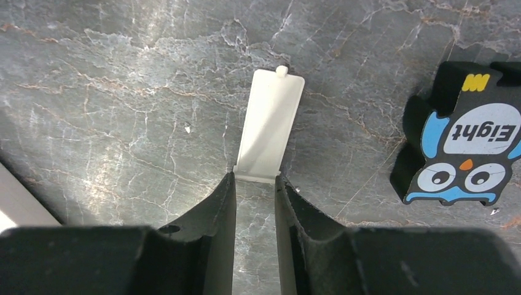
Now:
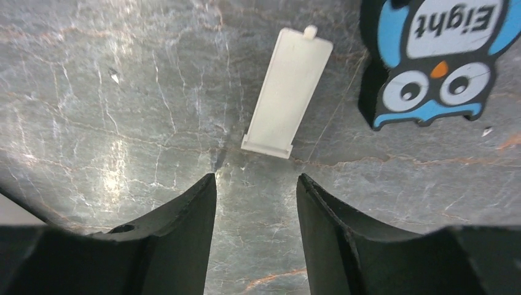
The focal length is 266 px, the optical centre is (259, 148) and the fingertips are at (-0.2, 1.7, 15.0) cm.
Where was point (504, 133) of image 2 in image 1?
[509, 215]
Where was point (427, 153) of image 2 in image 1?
[441, 223]
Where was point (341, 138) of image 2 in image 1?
[369, 202]
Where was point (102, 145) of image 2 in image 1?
[156, 181]
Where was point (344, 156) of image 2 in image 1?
[369, 216]
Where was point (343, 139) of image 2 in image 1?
[370, 203]
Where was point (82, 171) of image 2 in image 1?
[129, 200]
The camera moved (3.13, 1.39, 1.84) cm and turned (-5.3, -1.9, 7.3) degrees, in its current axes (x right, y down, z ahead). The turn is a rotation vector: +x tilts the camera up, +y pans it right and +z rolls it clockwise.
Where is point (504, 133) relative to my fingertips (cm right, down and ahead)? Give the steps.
Same point in image 1: (509, 215)
Lens distortion: small
With the camera's turn undone = (509, 215) rotated by (5.3, 1.9, -7.3) degrees = (528, 158)
Parallax in y = 158 − 133 = 25 px
Pixels from centre = 158 − 148 = 10 px
Depth = (focal length × move down − pixels from centre × move ahead) ÷ parallax = (266 × 1.39 − 10 × 1.84) ÷ 25 = (369.74 − 18.4) ÷ 25 = 351.34 ÷ 25 = 14.1 cm
Right of the camera = (x − centre x) × depth ÷ focal length = (504 − 259) × 14.1 ÷ 266 = 13.0 cm
Down from the camera = (y − centre y) × depth ÷ focal length = (133 − 148) × 14.1 ÷ 266 = -0.8 cm
Offset = (right, down, depth) − fingertips = (13.0, -0.8, 14.1) − (-0.2, 1.7, 15.0) = (13.2, -2.5, -0.9) cm
Is that point where the fingertips would close? no
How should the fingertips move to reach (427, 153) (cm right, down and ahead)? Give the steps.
Same point in image 1: (441, 223)
Lens distortion: small
With the camera's turn undone = (441, 223) rotated by (5.3, 1.9, -7.3) degrees = (457, 174)
Parallax in x = 457 − 427 = 30 px
Pixels from centre = 457 − 259 = 198 px
Depth = (focal length × move right − pixels from centre × move ahead) ÷ parallax = (266 × 3.13 − 198 × 1.84) ÷ 30 = (832.58 − 364.32) ÷ 30 = 468.26 ÷ 30 = 15.6 cm
Right of the camera = (x − centre x) × depth ÷ focal length = (427 − 259) × 15.6 ÷ 266 = 9.9 cm
Down from the camera = (y − centre y) × depth ÷ focal length = (153 − 148) × 15.6 ÷ 266 = 0.3 cm
Offset = (right, down, depth) − fingertips = (9.9, 0.3, 15.6) − (-0.2, 1.7, 15.0) = (10.1, -1.4, 0.6) cm
Is that point where the fingertips would close? no
